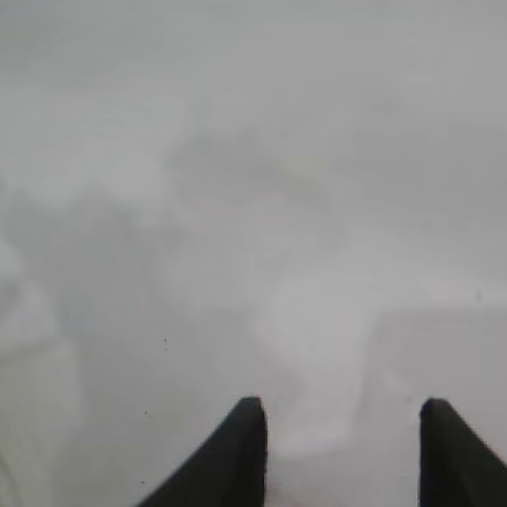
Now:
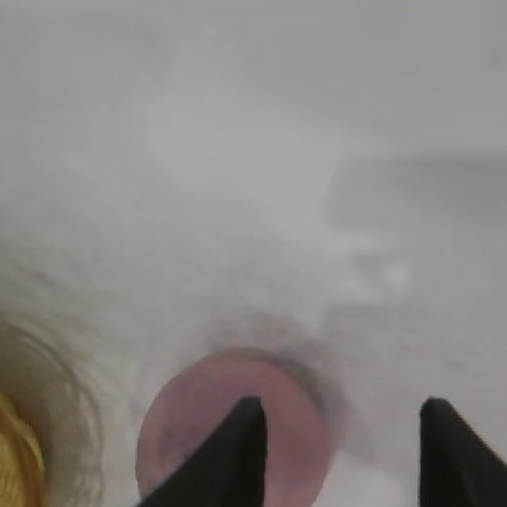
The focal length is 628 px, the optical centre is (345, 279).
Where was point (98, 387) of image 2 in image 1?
out of view
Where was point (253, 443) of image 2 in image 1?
on the gripper
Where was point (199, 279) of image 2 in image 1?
hidden
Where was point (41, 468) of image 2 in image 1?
out of view
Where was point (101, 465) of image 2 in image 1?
out of view
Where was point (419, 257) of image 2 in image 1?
hidden
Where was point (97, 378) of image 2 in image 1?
out of view
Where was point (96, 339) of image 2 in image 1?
out of view
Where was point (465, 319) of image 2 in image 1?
out of view
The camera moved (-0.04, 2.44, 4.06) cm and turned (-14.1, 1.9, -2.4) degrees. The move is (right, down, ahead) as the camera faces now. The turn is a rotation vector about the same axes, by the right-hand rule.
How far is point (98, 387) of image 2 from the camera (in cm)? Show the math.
Same point in image 1: out of view, so can't triangulate
Depth by eye: about 23.6 cm
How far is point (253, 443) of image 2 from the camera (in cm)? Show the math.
Same point in image 1: it moves with the camera, so can't triangulate
Depth by eye: about 10.4 cm
